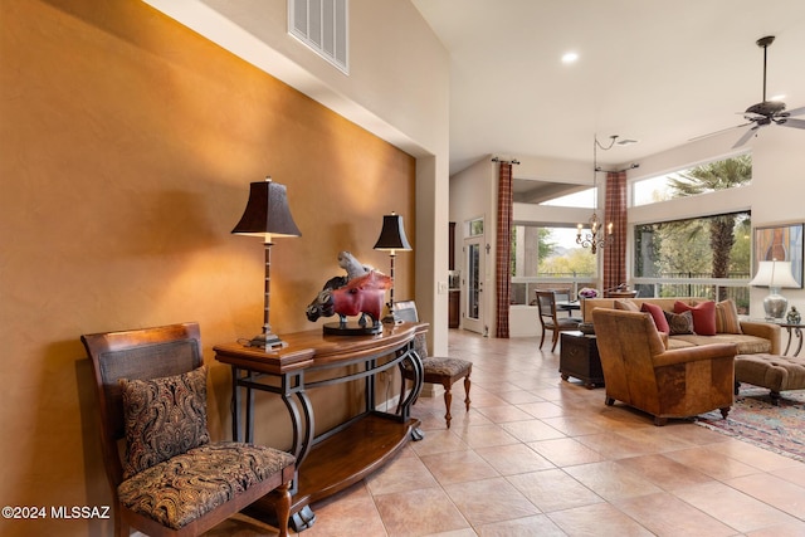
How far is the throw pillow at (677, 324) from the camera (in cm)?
519.1
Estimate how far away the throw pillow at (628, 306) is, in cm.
504.7
